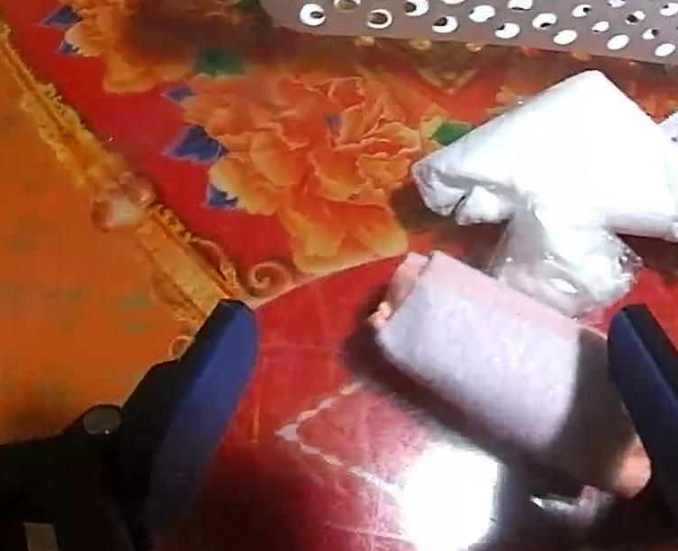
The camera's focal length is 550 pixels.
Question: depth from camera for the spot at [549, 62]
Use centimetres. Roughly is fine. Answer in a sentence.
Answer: The spot at [549, 62] sits 20 cm from the camera.

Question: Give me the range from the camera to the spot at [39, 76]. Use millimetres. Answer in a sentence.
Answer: The camera sees the spot at [39, 76] at a depth of 184 mm.

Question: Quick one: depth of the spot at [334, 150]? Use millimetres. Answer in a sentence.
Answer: The spot at [334, 150] sits 175 mm from the camera.

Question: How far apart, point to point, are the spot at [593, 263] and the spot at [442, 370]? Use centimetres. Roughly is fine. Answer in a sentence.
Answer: The Euclidean distance from the spot at [593, 263] to the spot at [442, 370] measures 5 cm.

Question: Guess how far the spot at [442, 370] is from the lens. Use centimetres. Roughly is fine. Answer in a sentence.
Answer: The spot at [442, 370] sits 12 cm from the camera.

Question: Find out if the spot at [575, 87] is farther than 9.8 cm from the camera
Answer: Yes

